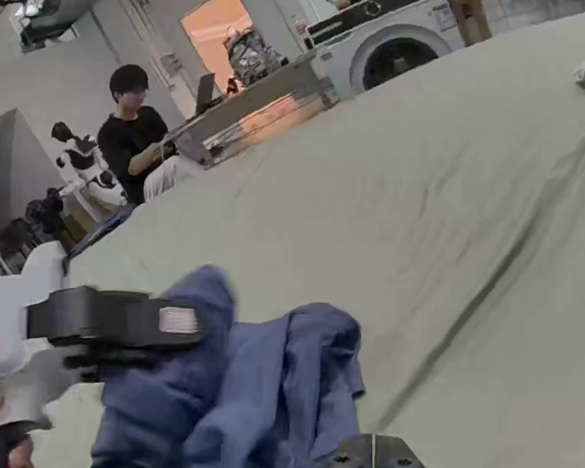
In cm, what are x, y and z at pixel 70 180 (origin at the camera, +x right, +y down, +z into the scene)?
(-236.8, -59.2, 381.9)

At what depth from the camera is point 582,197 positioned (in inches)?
10.41

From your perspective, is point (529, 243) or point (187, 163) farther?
point (187, 163)

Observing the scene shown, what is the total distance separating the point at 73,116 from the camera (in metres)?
5.240

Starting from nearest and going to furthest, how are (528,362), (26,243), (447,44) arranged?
(528,362), (447,44), (26,243)

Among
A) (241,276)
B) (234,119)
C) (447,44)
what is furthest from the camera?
(234,119)

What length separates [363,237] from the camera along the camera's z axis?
0.410 m

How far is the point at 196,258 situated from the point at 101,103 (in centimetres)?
624.1

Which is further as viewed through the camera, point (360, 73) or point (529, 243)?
point (360, 73)

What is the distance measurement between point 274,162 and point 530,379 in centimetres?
76.2

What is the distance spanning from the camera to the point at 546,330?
19.9 centimetres

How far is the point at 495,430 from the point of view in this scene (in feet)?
0.560

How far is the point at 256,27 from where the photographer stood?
6054mm

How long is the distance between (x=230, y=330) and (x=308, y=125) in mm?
855

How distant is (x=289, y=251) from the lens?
0.477 m

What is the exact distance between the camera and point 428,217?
37.1 centimetres

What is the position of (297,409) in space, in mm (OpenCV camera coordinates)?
(0, 112, 237)

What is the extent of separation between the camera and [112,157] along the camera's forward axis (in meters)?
2.079

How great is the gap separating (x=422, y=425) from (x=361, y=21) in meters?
1.619

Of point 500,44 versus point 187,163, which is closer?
point 500,44

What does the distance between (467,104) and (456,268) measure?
40.0cm

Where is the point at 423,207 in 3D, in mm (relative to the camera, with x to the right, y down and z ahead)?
(134, -28, 391)

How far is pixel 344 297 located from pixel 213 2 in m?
7.022
